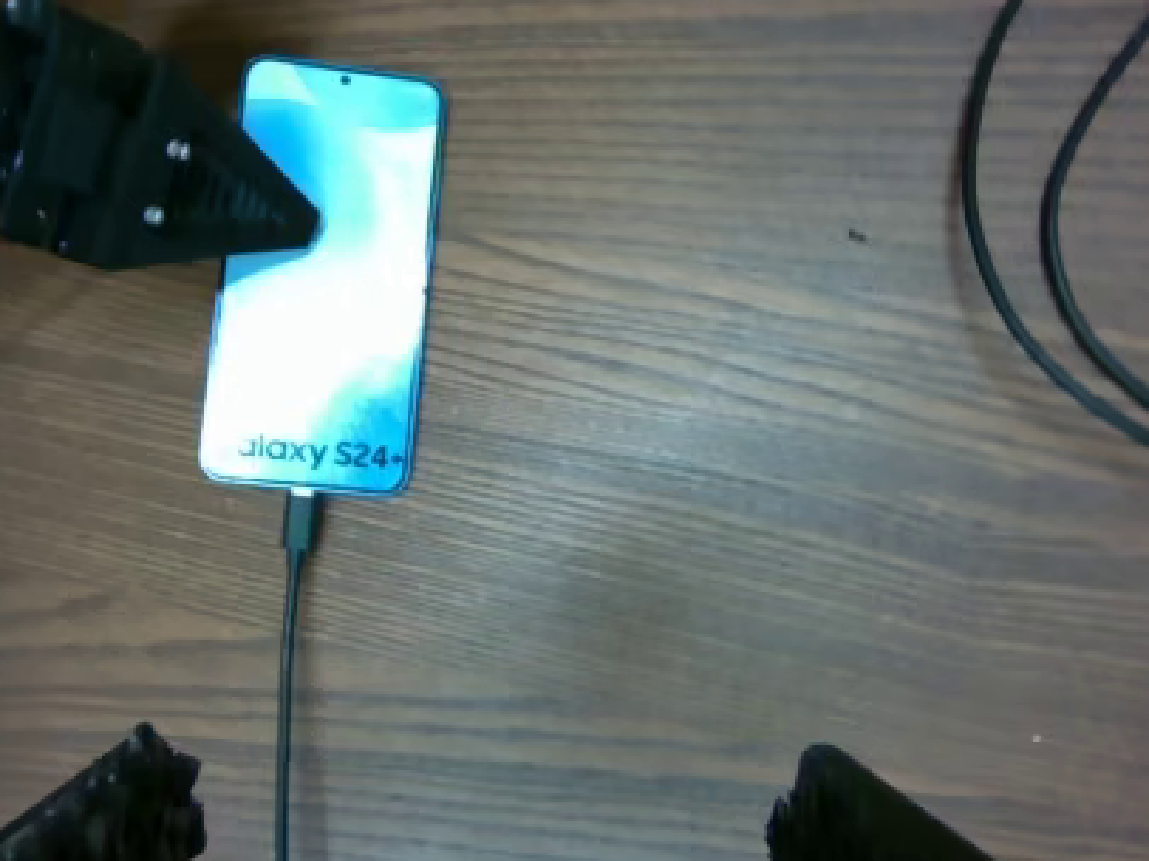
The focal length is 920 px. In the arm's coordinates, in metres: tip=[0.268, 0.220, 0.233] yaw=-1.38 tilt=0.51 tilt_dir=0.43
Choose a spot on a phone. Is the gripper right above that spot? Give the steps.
Phone: pixel (318, 341)
Where the gripper would land: (592, 589)
Offset right in the image ≈ -0.102 m
Offset up in the image ≈ 0.092 m
Image right, in the arm's axes = (cos(yaw), sin(yaw)) = (cos(-1.38), sin(-1.38)) = (0.190, -0.982)
Image up, in the arm's axes = (-sin(yaw), cos(yaw)) = (0.982, 0.190)
Move = offset right * image right + offset up * image up = -0.102 * (0.190, -0.982) + 0.092 * (0.982, 0.190) = (0.071, 0.118) m
New position = tip + move = (0.268, 0.220) + (0.071, 0.118) = (0.339, 0.338) m
Distance to move = sqrt(0.071^2 + 0.118^2) = 0.138 m
Lined up (within 0.02 m)? 0.138 >= 0.02, so no
